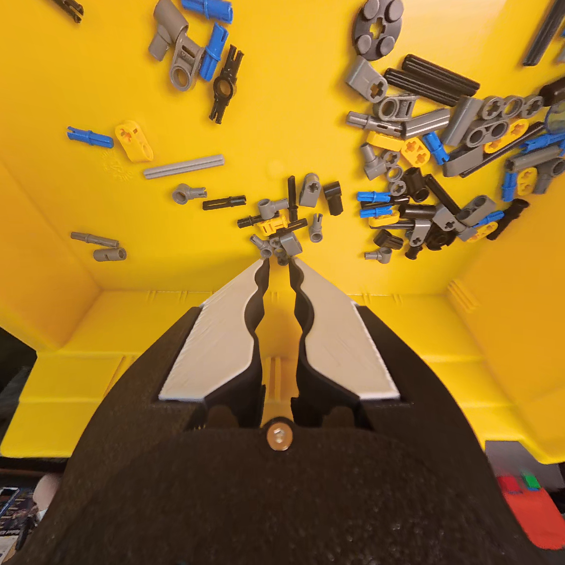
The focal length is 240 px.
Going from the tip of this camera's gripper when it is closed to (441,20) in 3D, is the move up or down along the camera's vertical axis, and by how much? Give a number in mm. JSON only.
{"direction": "up", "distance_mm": 73}

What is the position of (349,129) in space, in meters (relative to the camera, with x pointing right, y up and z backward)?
(0.029, 0.065, -0.101)

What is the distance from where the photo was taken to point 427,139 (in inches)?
3.96

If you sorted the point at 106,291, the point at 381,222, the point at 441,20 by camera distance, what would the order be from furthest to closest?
the point at 106,291 → the point at 381,222 → the point at 441,20

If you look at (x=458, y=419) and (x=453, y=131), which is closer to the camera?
(x=458, y=419)

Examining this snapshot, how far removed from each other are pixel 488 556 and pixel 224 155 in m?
0.138

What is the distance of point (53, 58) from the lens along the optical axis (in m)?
0.086

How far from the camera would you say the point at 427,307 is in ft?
0.572

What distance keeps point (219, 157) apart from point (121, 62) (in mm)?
44

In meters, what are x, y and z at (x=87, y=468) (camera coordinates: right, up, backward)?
(-0.041, -0.039, -0.050)

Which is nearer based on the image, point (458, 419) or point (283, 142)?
point (458, 419)

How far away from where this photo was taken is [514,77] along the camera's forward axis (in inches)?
3.53

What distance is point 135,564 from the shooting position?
3.6 cm

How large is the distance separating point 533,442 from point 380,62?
0.191 m

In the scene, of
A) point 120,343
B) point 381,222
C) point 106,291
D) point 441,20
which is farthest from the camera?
point 106,291

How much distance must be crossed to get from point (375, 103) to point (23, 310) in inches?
7.75

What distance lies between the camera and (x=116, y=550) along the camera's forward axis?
38 mm

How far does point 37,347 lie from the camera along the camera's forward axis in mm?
144

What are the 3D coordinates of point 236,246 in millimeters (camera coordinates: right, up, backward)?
(-28, 22, -146)

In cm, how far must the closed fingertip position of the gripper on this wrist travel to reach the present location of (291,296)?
3.6

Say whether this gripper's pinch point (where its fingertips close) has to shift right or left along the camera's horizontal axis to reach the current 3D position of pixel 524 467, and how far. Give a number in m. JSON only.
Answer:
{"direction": "right", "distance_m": 0.465}

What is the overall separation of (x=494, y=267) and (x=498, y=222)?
1.07 inches

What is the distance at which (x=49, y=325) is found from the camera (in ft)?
0.463

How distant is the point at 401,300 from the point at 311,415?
107 mm

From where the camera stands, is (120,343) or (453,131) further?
(120,343)

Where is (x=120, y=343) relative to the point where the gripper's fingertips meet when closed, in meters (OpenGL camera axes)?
(-0.105, -0.054, 0.000)

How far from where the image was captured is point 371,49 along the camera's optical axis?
8.1cm
